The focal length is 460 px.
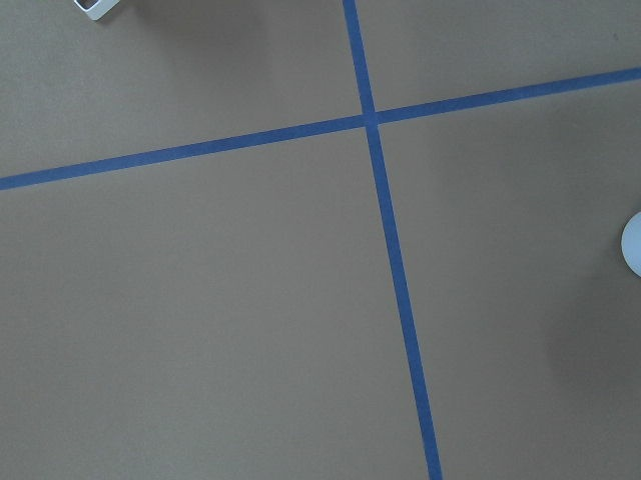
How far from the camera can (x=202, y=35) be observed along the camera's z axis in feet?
1.235

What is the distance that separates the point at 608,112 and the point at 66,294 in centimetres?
45.5

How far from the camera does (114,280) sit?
1.212 ft

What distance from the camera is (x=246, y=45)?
375 millimetres

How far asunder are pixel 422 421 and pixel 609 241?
0.668 ft

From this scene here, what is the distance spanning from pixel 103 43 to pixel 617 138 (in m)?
0.420

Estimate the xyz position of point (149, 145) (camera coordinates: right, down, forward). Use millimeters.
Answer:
(-137, -78, 373)

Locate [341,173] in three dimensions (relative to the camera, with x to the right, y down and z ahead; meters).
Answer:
(0.016, -0.055, 0.370)

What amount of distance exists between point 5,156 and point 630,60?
1.669ft

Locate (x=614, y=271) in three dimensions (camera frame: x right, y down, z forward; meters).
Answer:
(0.230, 0.023, 0.363)

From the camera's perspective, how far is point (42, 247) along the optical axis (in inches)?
14.63

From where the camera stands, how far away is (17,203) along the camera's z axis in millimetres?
373

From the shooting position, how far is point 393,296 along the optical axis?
0.365 metres

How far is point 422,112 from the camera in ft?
1.216

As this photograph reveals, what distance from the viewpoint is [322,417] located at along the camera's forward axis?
36.3 centimetres

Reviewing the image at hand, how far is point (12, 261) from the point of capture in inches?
14.62

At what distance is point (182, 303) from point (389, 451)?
7.81 inches

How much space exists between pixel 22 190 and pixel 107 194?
70 mm
